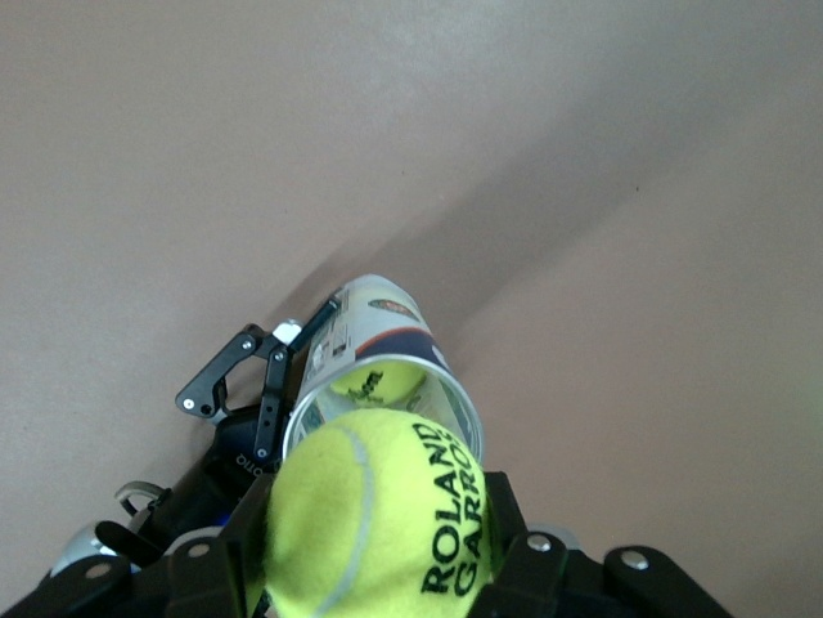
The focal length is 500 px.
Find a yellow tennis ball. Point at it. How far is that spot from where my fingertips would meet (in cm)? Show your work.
Where the fingertips would meet: at (381, 492), depth ≈ 16.4 cm
Yellow tennis ball: at (378, 520), depth ≈ 12.4 cm
Forward = object depth - fingertip depth = 12.4 - 16.4 = -4.0 cm
Right of the fingertips ≈ 0.2 cm
Down from the fingertips ≈ -0.7 cm
Straight-line distance = sqrt(forward^2 + right^2 + down^2) = sqrt((-4.0)^2 + 0.2^2 + (-0.7)^2) = 4.1 cm
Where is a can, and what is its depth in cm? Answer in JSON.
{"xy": [378, 325], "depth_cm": 23.4}
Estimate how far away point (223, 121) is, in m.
0.342
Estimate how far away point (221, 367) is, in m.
0.282
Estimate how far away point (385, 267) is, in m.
0.381
